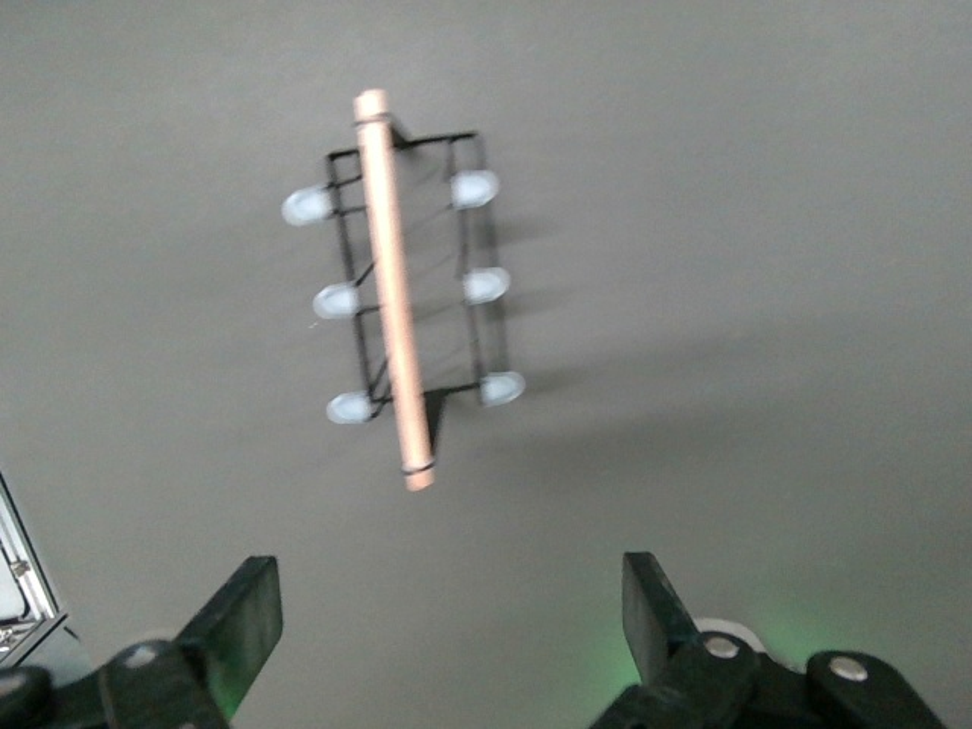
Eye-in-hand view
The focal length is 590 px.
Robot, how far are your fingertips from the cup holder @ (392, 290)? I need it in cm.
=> about 23.5 cm
